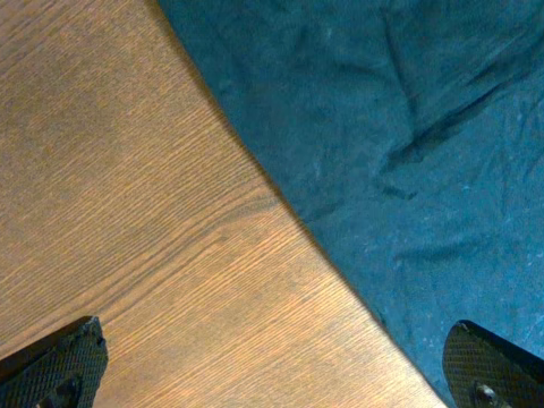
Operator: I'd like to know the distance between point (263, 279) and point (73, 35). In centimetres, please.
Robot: Straight line: 20.7 centimetres.
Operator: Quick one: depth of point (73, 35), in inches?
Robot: I'd estimate 9.2 inches.
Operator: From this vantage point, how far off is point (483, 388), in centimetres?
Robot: The depth is 7.9 centimetres.
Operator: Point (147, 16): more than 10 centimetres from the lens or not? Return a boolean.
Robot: True
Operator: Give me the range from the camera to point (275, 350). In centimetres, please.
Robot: Roughly 28.4 centimetres.
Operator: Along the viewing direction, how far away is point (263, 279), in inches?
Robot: Approximately 10.7 inches.
